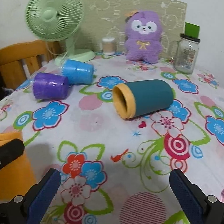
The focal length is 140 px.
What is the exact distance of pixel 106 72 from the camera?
0.41 m

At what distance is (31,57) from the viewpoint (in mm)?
610

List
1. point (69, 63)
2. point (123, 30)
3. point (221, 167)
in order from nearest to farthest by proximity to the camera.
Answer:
1. point (221, 167)
2. point (69, 63)
3. point (123, 30)

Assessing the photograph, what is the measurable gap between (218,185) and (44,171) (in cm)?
26.9

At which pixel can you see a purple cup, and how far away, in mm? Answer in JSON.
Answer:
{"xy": [50, 86], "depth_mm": 269}

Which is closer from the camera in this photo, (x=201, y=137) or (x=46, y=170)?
(x=46, y=170)

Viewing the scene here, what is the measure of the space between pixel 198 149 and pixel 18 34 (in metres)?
0.93

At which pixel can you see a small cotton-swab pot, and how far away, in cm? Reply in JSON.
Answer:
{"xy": [108, 46], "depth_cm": 51.7}

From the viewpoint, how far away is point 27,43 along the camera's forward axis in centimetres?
55.2

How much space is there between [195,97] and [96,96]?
0.822 feet

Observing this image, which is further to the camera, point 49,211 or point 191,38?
point 191,38

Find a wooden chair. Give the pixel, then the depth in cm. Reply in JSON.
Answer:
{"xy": [20, 62], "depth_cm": 65.7}

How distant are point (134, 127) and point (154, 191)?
115 millimetres

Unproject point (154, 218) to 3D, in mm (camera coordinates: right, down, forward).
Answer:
(51, 124, 119)

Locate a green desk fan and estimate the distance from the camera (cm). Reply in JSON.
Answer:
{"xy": [56, 22], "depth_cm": 33.3}

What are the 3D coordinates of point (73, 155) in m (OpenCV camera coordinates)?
(-0.059, 0.065, 0.192)

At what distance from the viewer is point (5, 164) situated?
8.7cm

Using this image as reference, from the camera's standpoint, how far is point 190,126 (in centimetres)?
23.1

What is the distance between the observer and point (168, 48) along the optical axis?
501mm

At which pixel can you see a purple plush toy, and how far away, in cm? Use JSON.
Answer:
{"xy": [143, 37], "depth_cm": 41.8}

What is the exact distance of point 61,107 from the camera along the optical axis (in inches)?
11.10

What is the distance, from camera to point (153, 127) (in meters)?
0.23

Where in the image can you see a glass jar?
(187, 51)
